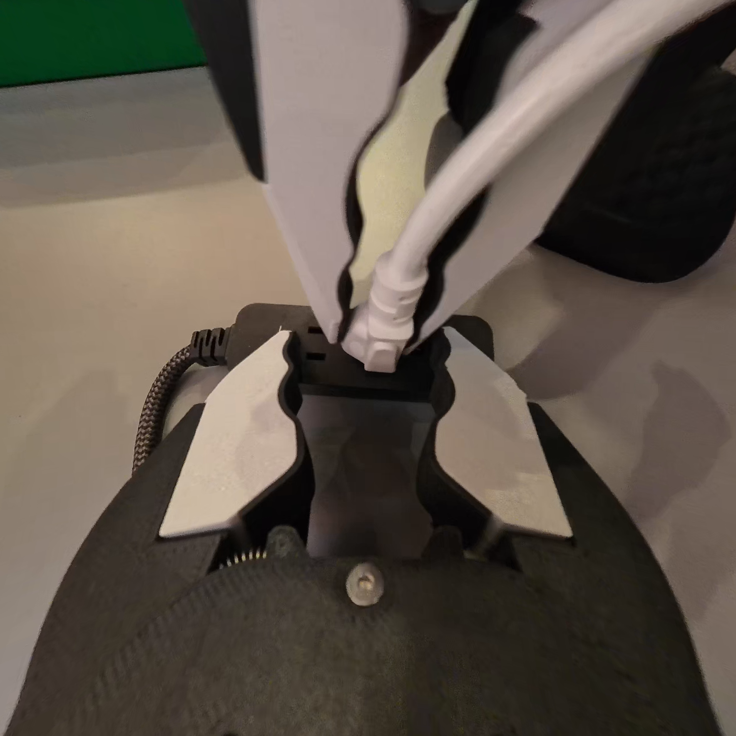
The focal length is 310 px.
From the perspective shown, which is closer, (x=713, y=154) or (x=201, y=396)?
(x=201, y=396)

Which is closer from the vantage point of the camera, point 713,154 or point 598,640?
point 598,640

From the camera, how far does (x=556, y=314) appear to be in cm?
17.1

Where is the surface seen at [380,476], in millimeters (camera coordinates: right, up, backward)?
(6, -51, -144)

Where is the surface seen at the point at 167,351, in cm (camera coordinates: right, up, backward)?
(-10.7, 0.9, -16.5)

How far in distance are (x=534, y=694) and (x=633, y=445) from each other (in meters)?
0.151

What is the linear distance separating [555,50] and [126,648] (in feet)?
0.368

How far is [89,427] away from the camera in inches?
5.98

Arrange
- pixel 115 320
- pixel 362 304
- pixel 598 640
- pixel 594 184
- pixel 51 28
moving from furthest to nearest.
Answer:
pixel 51 28
pixel 115 320
pixel 362 304
pixel 594 184
pixel 598 640

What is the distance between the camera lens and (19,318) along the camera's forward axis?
172mm

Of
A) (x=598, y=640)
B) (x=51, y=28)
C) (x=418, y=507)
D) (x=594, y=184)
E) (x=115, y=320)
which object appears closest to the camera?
(x=598, y=640)

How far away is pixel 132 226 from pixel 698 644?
346 mm

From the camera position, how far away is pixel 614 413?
153mm

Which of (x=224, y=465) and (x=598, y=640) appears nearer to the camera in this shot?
(x=598, y=640)

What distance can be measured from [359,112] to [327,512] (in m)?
0.140

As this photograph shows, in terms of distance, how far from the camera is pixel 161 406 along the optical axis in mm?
149

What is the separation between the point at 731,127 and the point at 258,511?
1.051ft

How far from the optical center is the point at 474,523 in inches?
2.52

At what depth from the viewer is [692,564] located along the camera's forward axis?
13.1 cm

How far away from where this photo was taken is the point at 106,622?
0.048 metres

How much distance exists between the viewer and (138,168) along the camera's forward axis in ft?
0.679

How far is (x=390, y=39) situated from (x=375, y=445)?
0.134 metres

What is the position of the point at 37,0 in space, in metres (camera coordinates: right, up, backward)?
(-0.206, 0.228, -0.194)
